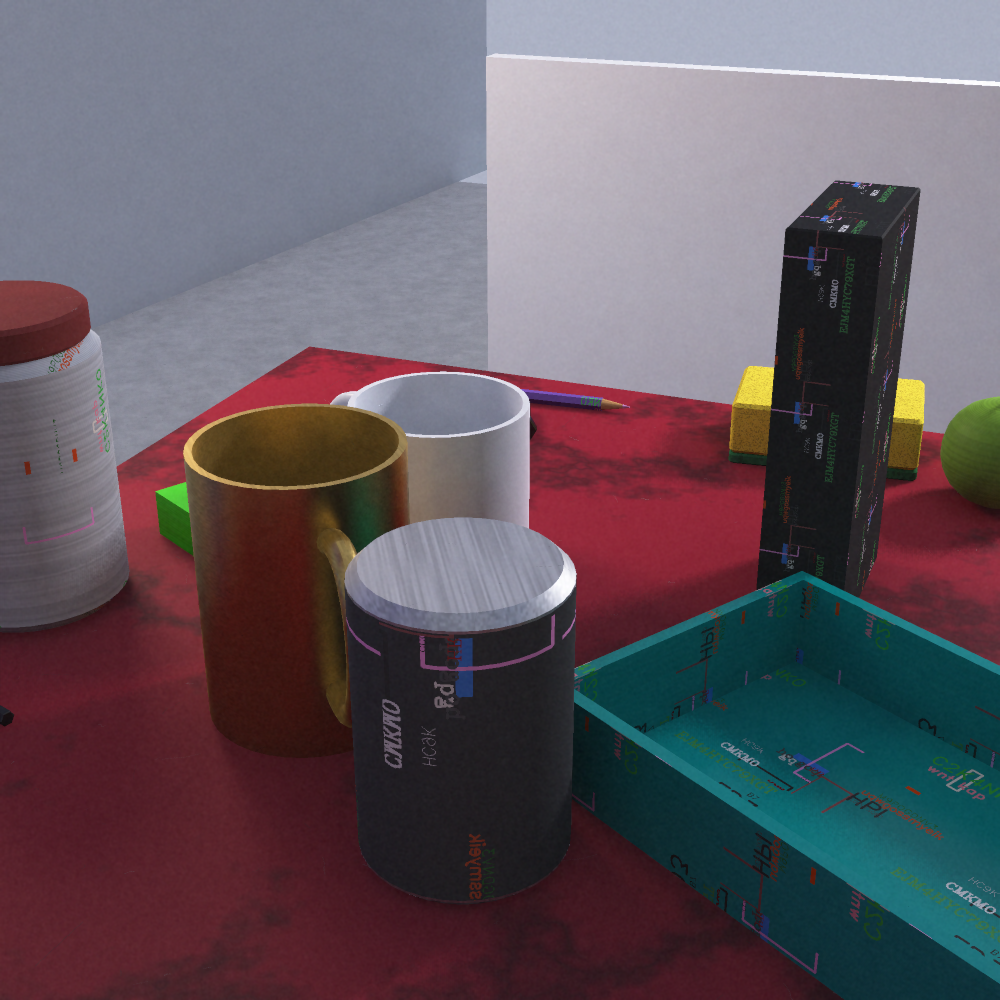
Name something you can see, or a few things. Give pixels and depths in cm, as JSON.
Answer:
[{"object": "mug", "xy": [287, 563], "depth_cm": 52.2}]

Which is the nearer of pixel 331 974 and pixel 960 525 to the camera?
pixel 331 974

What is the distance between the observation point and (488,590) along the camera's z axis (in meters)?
0.448

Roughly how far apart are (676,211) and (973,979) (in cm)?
89.6

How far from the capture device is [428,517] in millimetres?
657

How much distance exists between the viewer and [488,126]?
1247 mm

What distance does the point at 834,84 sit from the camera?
1125 mm

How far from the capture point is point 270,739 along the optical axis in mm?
555

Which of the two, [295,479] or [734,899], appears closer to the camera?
[734,899]

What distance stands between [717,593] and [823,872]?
0.818 feet

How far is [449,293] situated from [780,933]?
3932 millimetres

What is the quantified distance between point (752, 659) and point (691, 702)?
3.5cm

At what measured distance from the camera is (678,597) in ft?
2.202

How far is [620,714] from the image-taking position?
55.3 cm

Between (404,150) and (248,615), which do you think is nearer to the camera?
(248,615)

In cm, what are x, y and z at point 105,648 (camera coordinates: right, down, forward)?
(-17.1, 6.4, 63.1)

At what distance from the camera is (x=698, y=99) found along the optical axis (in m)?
1.169

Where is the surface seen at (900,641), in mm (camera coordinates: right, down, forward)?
(155, 55, 565)
